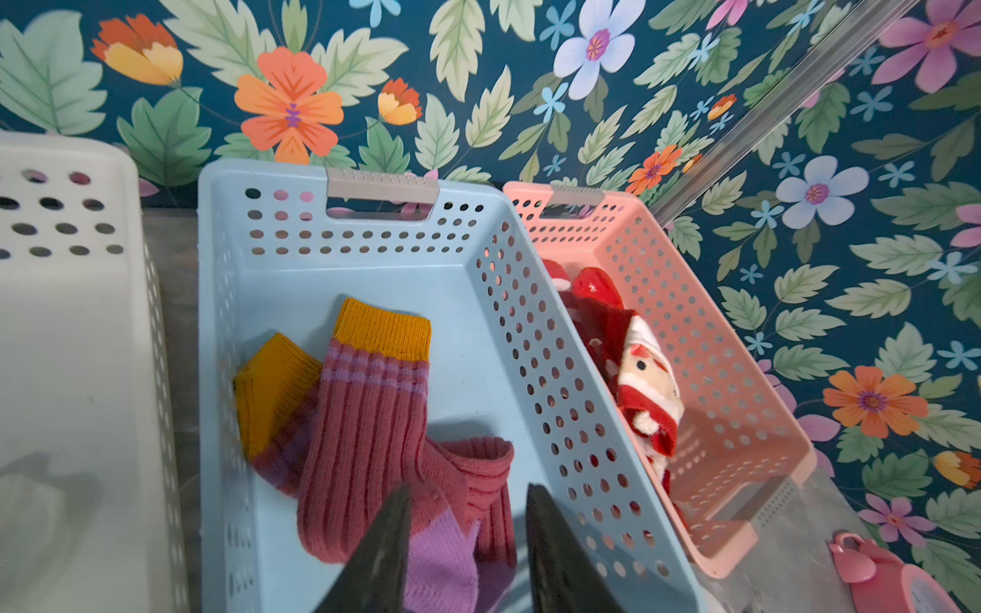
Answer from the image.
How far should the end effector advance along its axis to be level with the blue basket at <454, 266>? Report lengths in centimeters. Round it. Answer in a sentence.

Along the tool axis, the blue basket at <454, 266> sits beyond the tool tip by 25 cm.

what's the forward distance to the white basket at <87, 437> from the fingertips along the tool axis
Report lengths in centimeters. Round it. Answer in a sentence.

Projected onto the approach axis, the distance from the fingertips to the white basket at <87, 437> comes to 6 cm.

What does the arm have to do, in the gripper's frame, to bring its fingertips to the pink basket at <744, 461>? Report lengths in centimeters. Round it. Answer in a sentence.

Using the gripper's own axes, the move from the fingertips to the pink basket at <744, 461> is 26 cm right, 18 cm down and 17 cm forward.

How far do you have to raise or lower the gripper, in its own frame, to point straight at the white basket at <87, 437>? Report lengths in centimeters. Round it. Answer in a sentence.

The TCP, moving up or down in the end effector's frame to center on the white basket at <87, 437>, needs to go 4 cm down.

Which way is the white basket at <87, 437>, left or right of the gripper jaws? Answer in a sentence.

To bring the tool in line with the white basket at <87, 437>, nudge it left.

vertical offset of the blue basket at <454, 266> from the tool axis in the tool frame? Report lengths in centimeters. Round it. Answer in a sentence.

The up/down move of the end effector in its own frame that lines it up with the blue basket at <454, 266> is 3 cm down.

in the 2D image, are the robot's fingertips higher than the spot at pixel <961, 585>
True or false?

True.

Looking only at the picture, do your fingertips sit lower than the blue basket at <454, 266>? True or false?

True.

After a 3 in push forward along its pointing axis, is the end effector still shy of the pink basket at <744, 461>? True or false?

true

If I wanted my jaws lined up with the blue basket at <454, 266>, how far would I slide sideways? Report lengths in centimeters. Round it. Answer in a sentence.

The left/right displacement of the blue basket at <454, 266> relative to the tool tip is 2 cm left.

